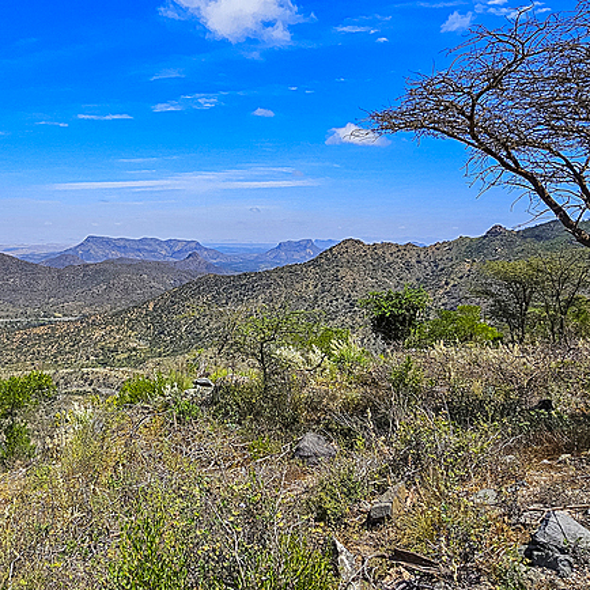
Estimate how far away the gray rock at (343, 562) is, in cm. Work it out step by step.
Endpoints: (336, 537), (343, 581)
Real span ≈ 28.8 cm
Span in pixels = √((343 - 336)² + (581 - 537)²) = 45 px
Focal length ≈ 530 px
Distance from the camera = focal length · real span / span in pixels = 530 · 28.8 / 45 = 339.2 cm
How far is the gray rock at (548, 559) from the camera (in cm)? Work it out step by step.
Endpoints: (524, 549), (573, 570)
Real span ≈ 31.3 cm
Span in pixels = √((573 - 524)² + (570 - 549)²) = 53 px
Distance from the camera = focal length · real span / span in pixels = 530 · 31.3 / 53 = 313.0 cm
